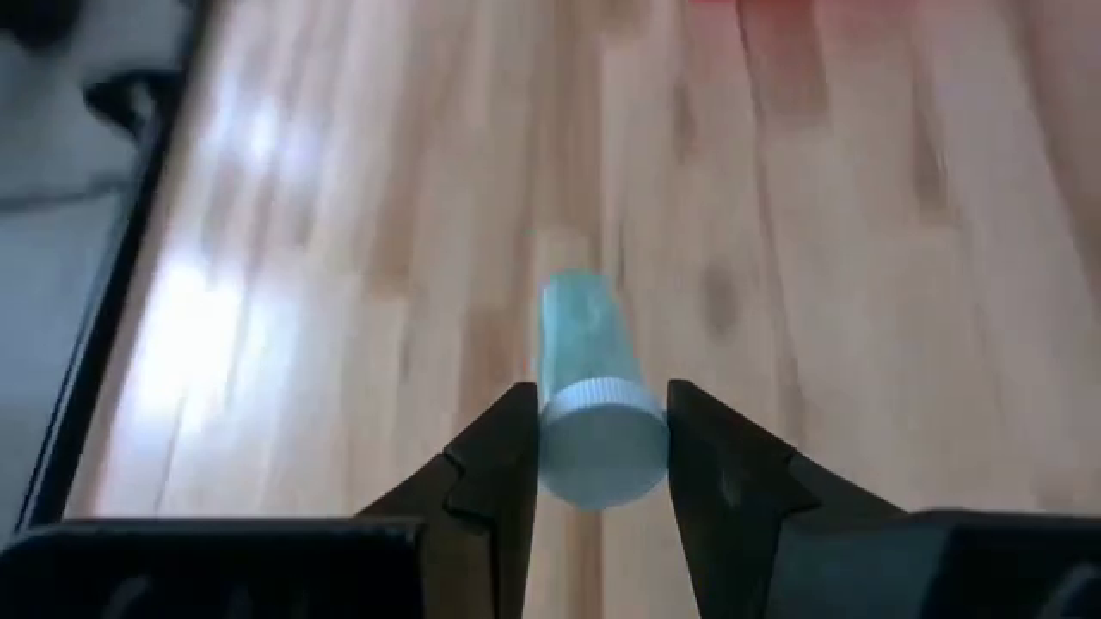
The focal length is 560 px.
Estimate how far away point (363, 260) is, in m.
0.390
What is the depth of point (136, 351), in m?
0.439
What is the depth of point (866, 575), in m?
0.050
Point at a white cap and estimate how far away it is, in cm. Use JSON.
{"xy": [602, 420], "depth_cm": 9.9}
